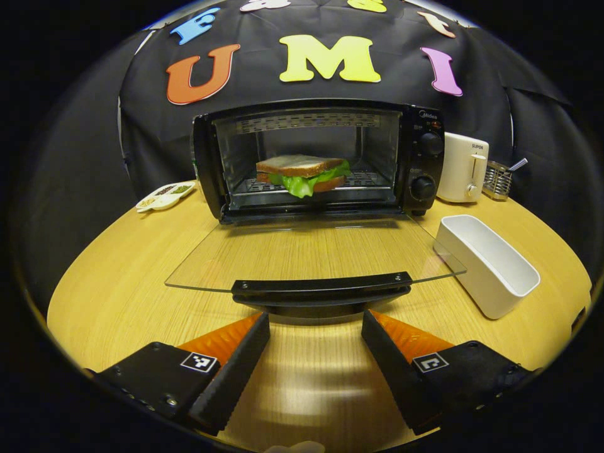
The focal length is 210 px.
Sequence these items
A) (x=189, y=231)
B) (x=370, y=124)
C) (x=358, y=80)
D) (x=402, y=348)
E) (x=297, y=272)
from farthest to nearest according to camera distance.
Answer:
1. (x=358, y=80)
2. (x=189, y=231)
3. (x=370, y=124)
4. (x=297, y=272)
5. (x=402, y=348)

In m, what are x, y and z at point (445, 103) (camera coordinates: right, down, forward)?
(0.507, -0.525, 0.454)

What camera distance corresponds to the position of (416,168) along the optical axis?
0.728 ft

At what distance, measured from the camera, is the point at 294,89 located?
1.599 ft

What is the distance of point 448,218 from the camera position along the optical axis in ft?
0.631

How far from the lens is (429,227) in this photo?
253 millimetres

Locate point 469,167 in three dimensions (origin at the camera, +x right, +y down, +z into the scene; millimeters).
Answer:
(299, -125, 252)

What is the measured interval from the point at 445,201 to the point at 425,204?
0.411 feet

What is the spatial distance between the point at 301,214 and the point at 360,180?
11.3cm

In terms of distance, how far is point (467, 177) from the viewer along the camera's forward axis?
0.868 feet

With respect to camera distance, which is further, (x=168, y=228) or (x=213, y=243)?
(x=168, y=228)

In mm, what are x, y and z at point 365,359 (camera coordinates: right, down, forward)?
(45, 113, 113)

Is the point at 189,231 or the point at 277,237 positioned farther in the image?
the point at 189,231

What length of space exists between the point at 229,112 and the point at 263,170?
11.1cm

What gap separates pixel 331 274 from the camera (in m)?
0.200

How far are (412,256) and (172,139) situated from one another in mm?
782

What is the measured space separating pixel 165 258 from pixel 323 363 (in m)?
0.256

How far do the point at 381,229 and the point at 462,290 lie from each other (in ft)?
0.472

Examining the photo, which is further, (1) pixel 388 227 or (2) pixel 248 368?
(1) pixel 388 227

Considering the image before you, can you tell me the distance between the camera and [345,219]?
0.914 feet

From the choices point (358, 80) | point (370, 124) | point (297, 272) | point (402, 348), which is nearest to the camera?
point (402, 348)

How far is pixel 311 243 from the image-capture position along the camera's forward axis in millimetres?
249

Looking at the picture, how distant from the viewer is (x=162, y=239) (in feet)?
0.929
